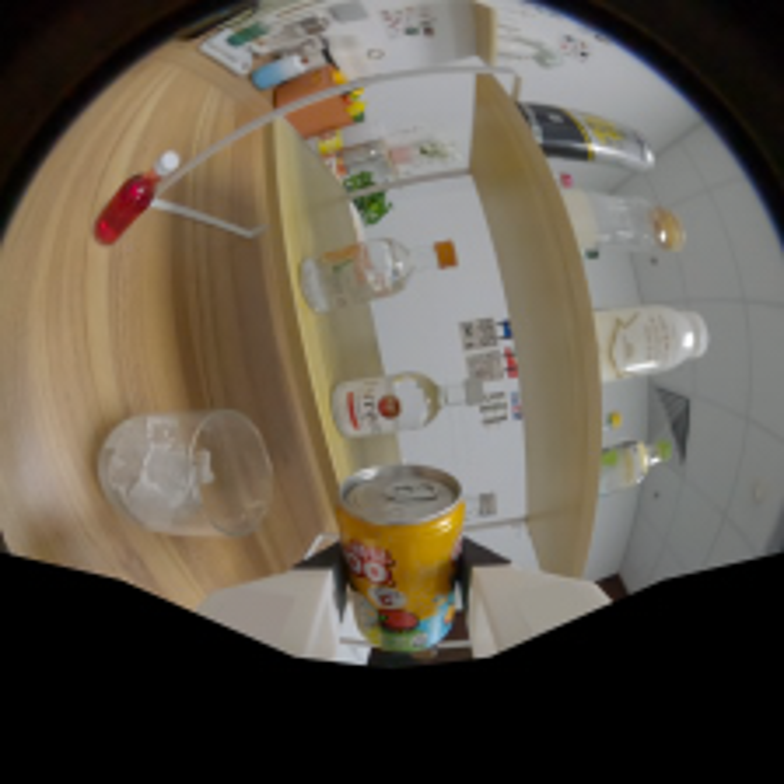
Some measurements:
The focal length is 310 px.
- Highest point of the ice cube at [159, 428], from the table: 0.12 meters
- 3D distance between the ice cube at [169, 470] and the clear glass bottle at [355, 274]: 0.14 meters
